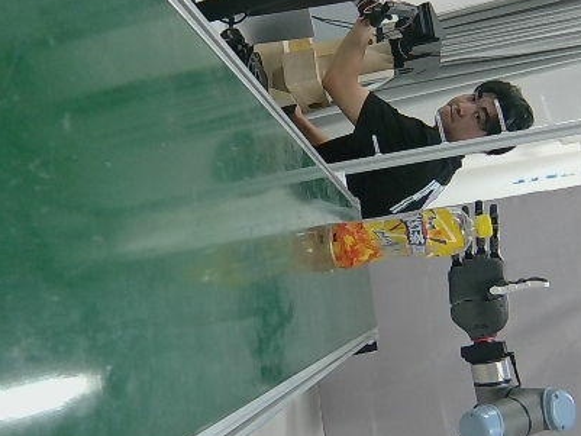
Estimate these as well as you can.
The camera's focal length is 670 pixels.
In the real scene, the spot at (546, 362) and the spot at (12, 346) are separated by 156 centimeters, point to point.
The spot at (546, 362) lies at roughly 158 centimeters from the camera.
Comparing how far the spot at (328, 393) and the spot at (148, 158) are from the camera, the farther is the spot at (328, 393).
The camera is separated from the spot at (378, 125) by 180 centimeters.
